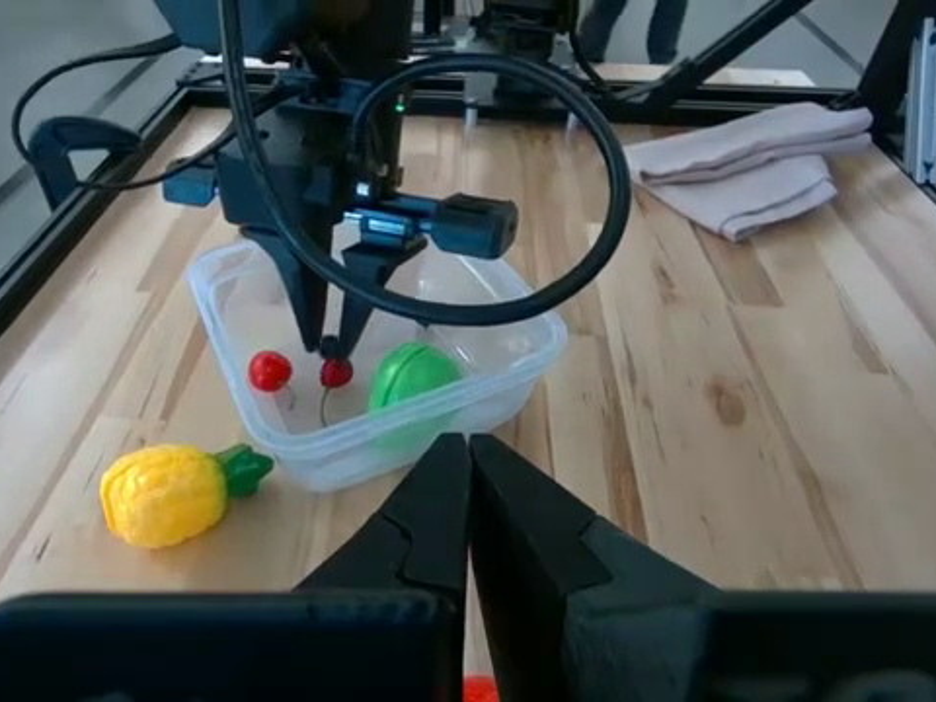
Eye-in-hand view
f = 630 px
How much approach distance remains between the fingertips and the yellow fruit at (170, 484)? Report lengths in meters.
0.156
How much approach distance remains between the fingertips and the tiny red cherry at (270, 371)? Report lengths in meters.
0.241
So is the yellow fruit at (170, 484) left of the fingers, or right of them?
left
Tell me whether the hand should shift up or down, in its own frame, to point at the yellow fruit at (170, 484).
down
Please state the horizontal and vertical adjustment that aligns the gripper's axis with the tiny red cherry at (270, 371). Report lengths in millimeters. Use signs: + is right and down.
(-97, 76)
